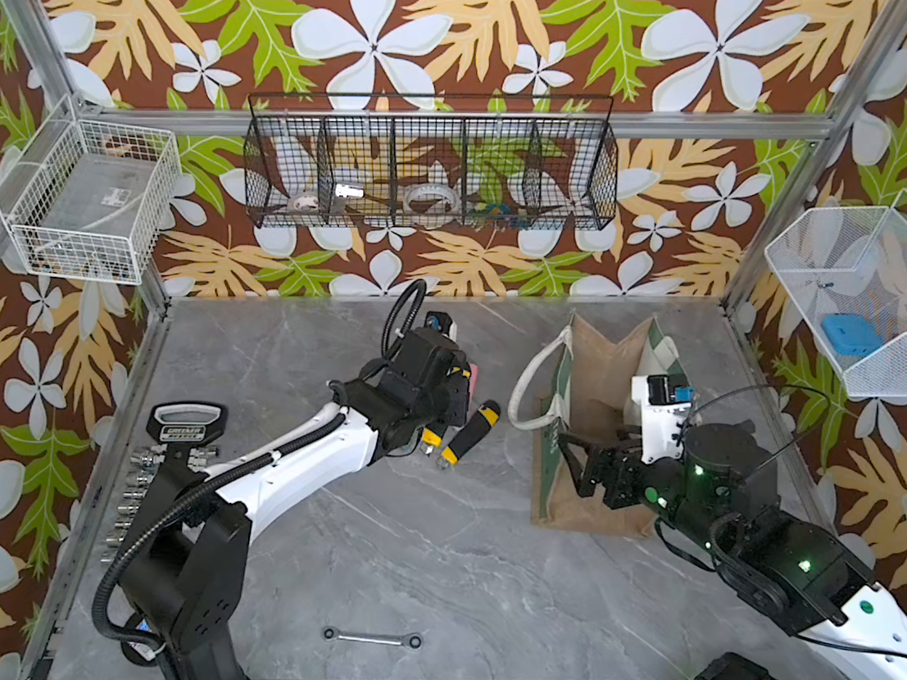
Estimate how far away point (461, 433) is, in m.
1.022
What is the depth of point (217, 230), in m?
1.126
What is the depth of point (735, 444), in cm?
52.0
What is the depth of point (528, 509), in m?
0.944
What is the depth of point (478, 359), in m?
1.128
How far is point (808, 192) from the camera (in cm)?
102.8
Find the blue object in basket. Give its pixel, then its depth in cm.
(850, 335), 81.8 cm
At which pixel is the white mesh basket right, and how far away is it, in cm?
(896, 305), 83.3 cm
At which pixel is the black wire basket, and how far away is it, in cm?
(479, 160), 97.9 cm
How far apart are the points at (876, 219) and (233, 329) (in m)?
1.082
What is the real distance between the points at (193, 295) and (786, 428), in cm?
118.3
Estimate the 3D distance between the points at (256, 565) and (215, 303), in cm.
58.5
